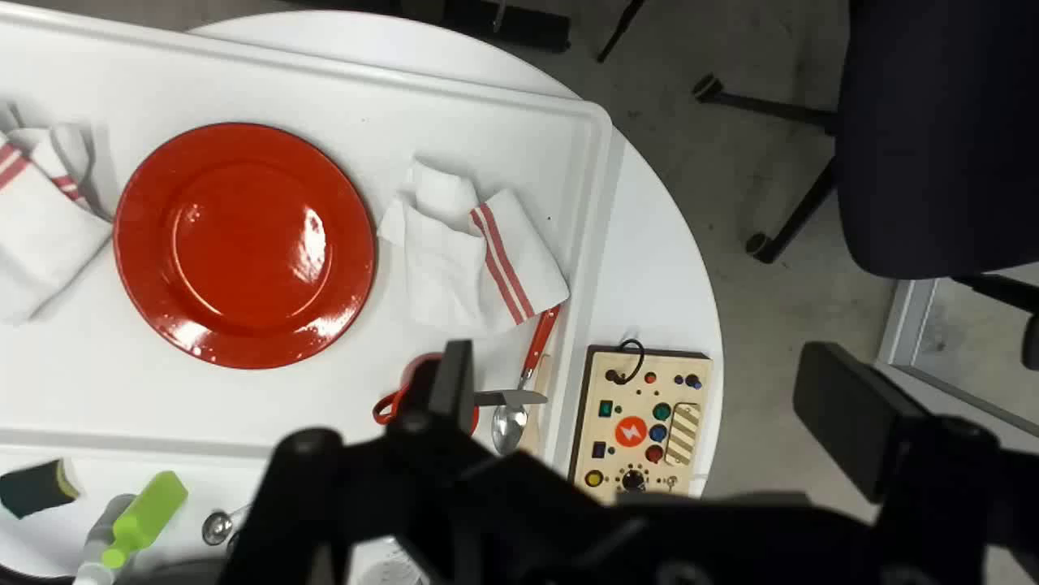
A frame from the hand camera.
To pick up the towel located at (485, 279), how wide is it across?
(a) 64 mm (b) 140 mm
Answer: b
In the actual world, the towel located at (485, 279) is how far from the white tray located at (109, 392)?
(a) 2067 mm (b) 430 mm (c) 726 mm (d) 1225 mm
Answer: b
